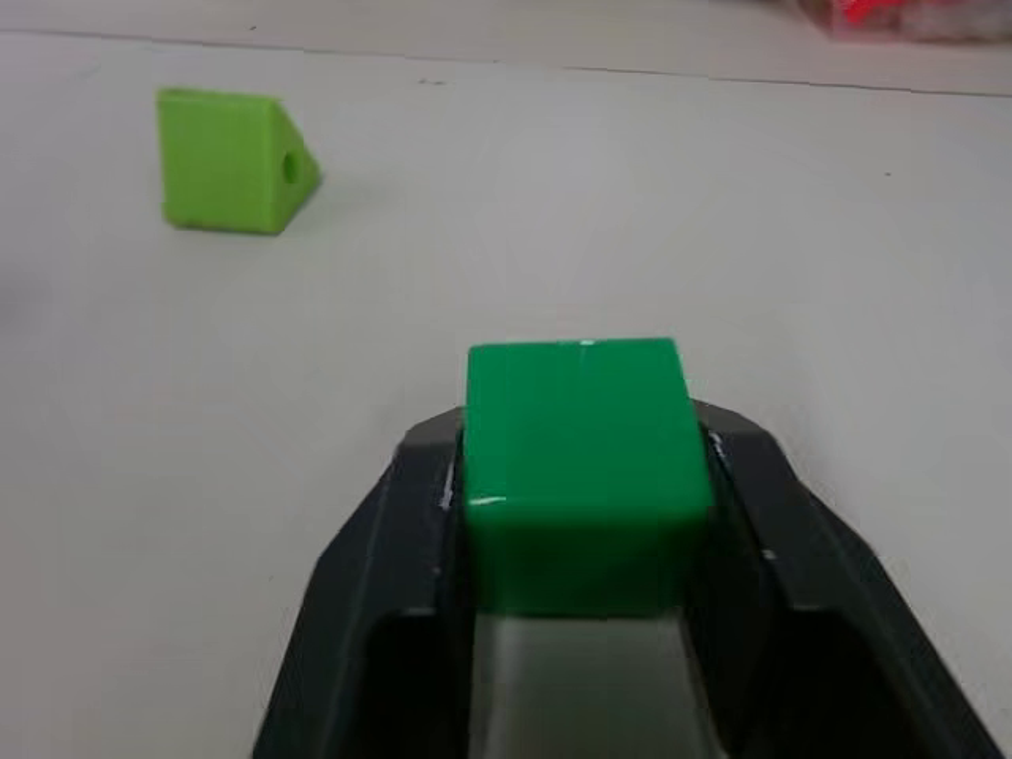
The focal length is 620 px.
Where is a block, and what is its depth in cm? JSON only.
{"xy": [589, 498], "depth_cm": 6.7}
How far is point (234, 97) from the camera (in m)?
0.13
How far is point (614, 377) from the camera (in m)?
0.08
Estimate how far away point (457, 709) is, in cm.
6.2
